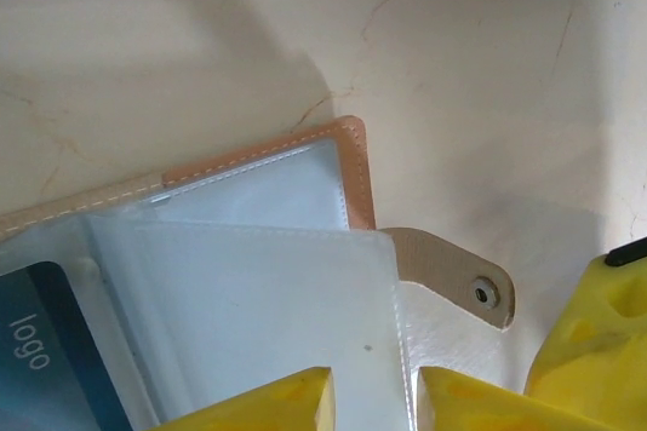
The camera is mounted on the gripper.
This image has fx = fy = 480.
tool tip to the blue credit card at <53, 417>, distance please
Distance is 65 mm.
